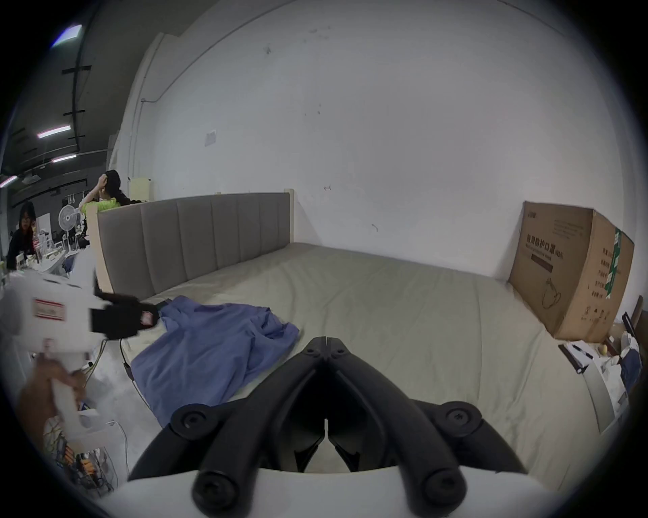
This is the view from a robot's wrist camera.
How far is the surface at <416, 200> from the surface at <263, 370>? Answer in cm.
108.2 cm.

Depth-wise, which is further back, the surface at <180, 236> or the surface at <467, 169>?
The surface at <467, 169>.

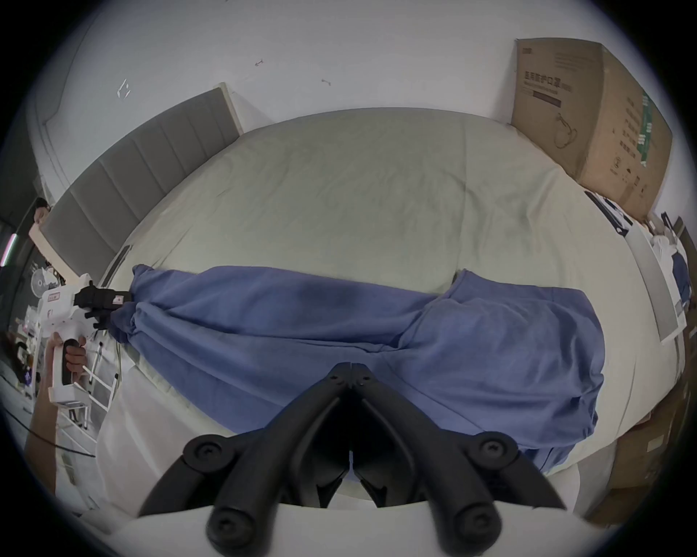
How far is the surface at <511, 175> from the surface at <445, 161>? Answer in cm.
14.4 cm.

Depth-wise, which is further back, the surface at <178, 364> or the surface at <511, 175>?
The surface at <511, 175>.

